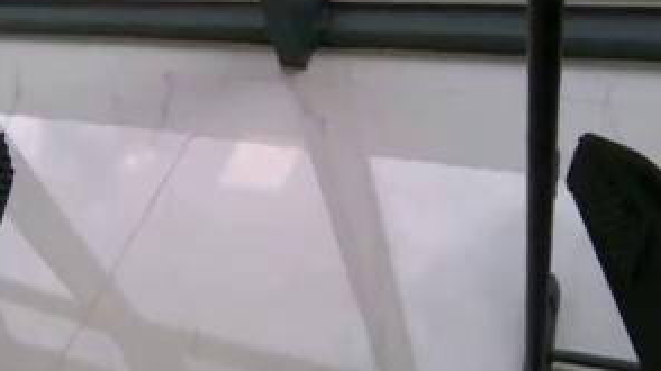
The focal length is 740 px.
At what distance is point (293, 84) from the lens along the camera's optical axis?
5.640 feet

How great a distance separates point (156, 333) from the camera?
1.337 metres

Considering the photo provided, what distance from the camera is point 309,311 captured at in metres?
1.313

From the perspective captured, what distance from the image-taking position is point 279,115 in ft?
5.453

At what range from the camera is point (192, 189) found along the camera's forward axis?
155.9cm

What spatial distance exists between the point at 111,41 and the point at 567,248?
1.319m

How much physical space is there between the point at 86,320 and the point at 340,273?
1.651 feet

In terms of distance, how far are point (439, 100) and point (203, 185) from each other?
54.0 centimetres

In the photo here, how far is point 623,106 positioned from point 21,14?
65.84 inches

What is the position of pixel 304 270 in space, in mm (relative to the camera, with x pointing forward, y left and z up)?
(1371, 53, -159)

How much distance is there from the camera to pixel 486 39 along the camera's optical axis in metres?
1.639

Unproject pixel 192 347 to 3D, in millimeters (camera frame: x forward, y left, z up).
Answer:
(1305, 252, -293)

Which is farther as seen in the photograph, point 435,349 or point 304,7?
point 304,7

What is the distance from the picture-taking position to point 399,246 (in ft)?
4.521

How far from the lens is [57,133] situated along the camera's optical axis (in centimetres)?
178.6

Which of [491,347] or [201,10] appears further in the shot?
[201,10]

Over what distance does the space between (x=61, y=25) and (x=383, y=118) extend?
3.449 ft

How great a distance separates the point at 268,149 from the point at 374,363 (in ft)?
1.842

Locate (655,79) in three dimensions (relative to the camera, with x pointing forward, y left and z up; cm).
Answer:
(152.5, -62.3, 20.6)

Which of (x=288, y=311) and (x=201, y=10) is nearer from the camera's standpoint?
(x=288, y=311)

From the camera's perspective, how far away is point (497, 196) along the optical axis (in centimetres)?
142.3
